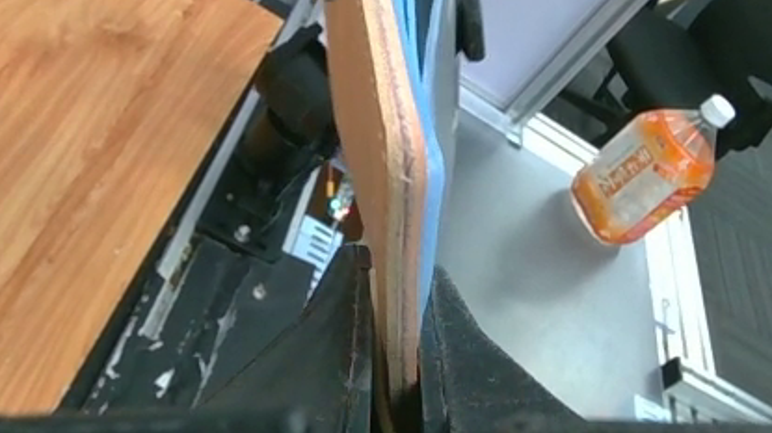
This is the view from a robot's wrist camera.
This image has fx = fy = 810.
The object referred to as the orange bottle is roughly 0.200 m long.
In camera coordinates, the orange bottle has a depth of 0.854 m.
The real-world width of the orange bottle is close to 0.101 m.
